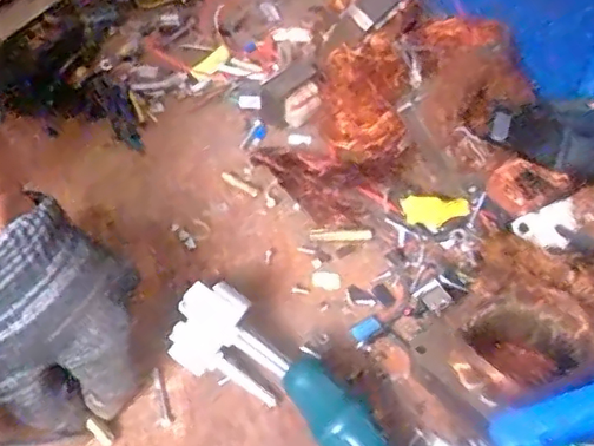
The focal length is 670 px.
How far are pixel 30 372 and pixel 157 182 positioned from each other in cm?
20.6

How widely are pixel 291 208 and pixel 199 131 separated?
0.353ft

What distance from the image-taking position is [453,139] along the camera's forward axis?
45.0 centimetres

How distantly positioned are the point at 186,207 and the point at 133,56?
0.611 ft

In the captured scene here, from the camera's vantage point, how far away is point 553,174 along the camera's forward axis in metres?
0.421

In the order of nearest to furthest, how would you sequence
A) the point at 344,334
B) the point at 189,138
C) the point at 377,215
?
1. the point at 344,334
2. the point at 377,215
3. the point at 189,138

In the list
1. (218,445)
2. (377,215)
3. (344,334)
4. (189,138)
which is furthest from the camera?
(189,138)

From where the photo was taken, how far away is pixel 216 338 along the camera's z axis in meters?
0.366

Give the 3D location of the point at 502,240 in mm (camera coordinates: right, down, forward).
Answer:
(110, 9, 366)

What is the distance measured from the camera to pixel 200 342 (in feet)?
1.215

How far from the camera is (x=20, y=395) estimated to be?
315 millimetres

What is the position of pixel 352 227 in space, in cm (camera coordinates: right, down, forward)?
(3.8, 0.3, 45.5)

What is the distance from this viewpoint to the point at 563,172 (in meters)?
0.417

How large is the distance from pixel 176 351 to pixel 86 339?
0.073 meters

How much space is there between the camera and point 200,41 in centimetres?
59.4

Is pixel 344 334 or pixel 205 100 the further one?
pixel 205 100

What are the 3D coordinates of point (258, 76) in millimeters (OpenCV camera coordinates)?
(-31, -119, 545)

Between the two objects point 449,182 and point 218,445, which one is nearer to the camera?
point 218,445

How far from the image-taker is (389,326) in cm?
40.8

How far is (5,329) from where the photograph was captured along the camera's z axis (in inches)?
11.67

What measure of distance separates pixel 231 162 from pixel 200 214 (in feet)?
0.169

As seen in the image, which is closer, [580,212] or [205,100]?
[580,212]

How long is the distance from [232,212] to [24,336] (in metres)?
0.195
